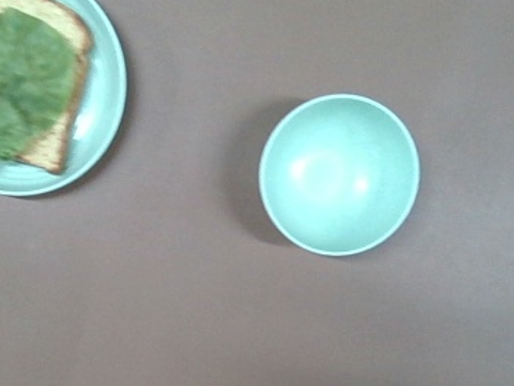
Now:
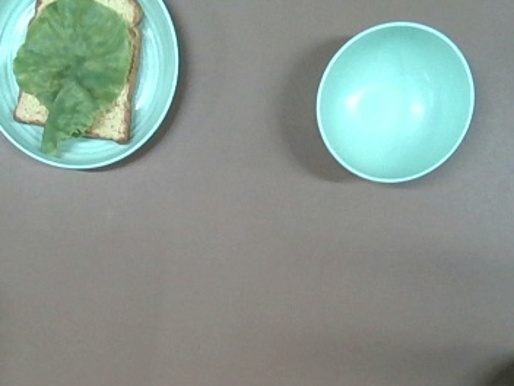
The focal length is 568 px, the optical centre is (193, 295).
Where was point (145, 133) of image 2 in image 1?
[80, 167]
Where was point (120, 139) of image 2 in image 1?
[52, 169]
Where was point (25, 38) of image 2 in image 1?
out of view
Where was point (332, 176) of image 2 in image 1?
[270, 238]
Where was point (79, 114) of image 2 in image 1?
[10, 137]
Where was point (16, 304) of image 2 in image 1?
out of view
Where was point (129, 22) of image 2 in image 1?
[76, 49]
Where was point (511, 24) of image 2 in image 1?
[461, 113]
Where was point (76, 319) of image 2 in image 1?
out of view
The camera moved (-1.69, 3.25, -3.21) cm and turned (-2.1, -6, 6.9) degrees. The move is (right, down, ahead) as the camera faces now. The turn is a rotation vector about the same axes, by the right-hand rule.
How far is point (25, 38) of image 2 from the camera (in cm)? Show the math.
Same point in image 1: out of view, so can't triangulate
Depth by eye ~ 55.2 cm
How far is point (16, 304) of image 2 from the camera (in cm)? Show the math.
Same point in image 1: out of view, so can't triangulate
Depth by eye ~ 62.2 cm
